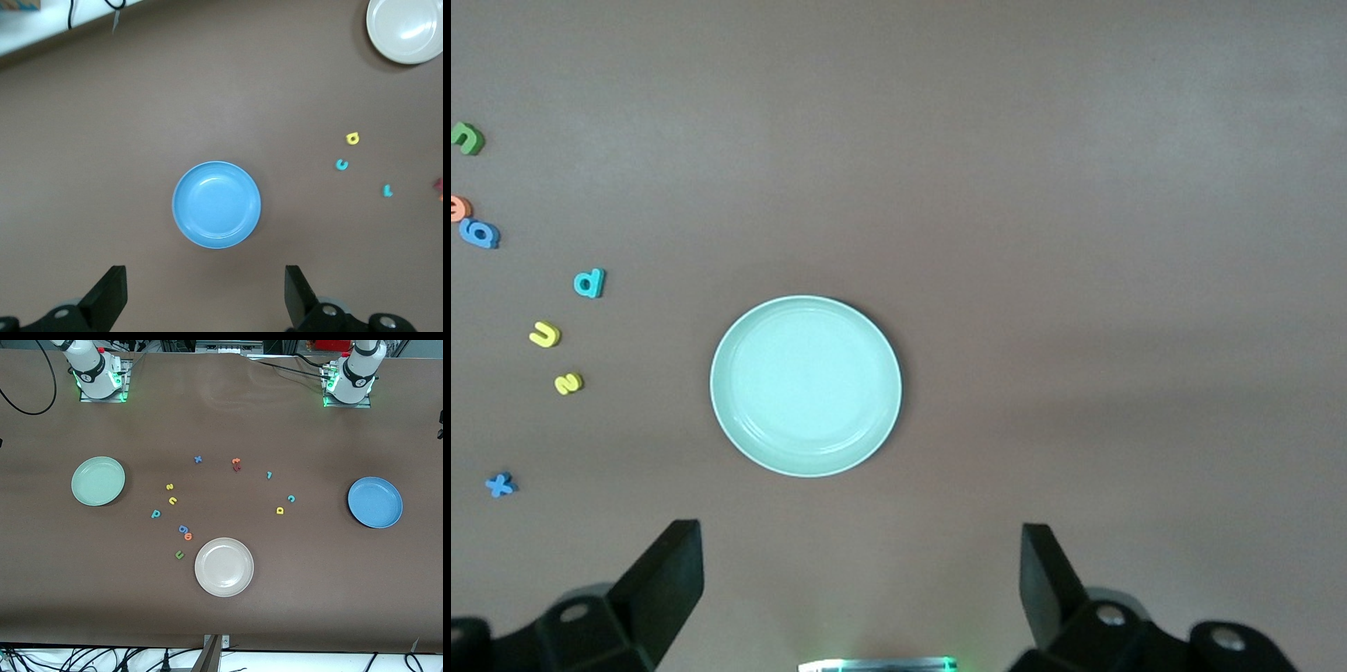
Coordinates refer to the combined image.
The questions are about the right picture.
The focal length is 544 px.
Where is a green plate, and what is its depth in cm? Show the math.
Position in the image: (805, 385)
Edges: (711, 386), (903, 386)
Size in the image = 903 - 711 = 192 px
True size ≈ 20.0 cm
Depth = focal length × true size / size in the image = 544 × 20.0 / 192 = 56.7 cm
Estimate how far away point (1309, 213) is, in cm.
55.0
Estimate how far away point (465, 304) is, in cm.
57.0
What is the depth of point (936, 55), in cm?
51.8
